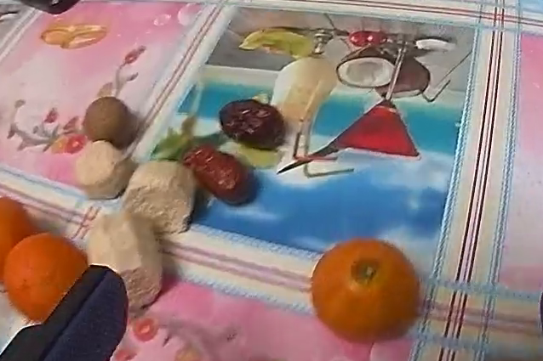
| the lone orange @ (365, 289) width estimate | 3.2 cm |
